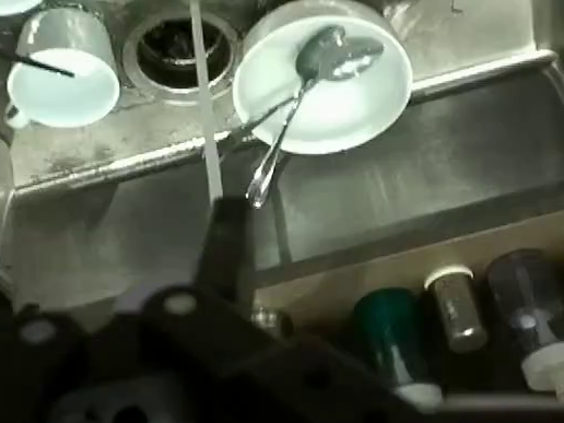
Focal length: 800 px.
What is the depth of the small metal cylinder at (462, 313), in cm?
72.7
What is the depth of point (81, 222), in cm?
79.5
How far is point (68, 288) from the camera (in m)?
0.754
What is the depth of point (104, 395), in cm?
11.1
